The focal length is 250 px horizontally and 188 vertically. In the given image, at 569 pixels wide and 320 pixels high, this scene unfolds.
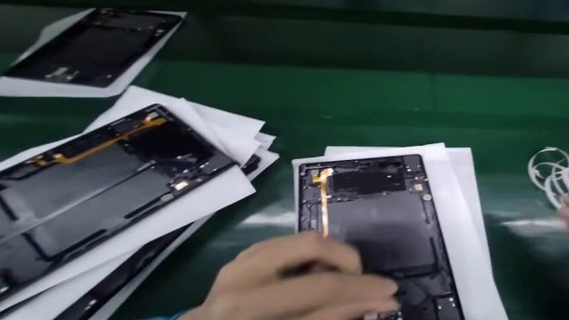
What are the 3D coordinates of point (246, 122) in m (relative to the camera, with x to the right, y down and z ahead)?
(-0.040, -0.063, 0.363)

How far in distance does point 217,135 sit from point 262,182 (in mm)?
96

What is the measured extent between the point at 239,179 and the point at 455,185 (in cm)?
24.8

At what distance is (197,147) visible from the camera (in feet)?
1.186

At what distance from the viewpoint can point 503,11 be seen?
0.688 m

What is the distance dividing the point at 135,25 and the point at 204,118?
0.368 meters

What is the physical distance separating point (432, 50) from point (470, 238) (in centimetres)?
92.9

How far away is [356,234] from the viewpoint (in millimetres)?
274

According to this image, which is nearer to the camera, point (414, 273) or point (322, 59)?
point (414, 273)

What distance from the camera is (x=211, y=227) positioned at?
0.378 meters

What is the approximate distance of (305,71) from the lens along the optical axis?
490mm

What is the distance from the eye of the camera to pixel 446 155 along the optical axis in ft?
0.879

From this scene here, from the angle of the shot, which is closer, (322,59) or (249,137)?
(249,137)

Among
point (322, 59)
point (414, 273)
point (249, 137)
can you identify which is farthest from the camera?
point (322, 59)

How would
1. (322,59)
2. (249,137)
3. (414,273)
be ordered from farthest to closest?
(322,59) → (249,137) → (414,273)

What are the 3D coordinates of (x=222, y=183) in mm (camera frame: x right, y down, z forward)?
(-57, 33, 328)

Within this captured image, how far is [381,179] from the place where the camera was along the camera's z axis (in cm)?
28.9

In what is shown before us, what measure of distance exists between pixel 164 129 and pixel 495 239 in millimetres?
473

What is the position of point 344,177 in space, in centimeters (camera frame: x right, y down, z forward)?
(7.1, 3.0, 30.8)

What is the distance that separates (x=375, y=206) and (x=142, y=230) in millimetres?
230

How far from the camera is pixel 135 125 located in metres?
0.401

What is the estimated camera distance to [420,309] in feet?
0.717
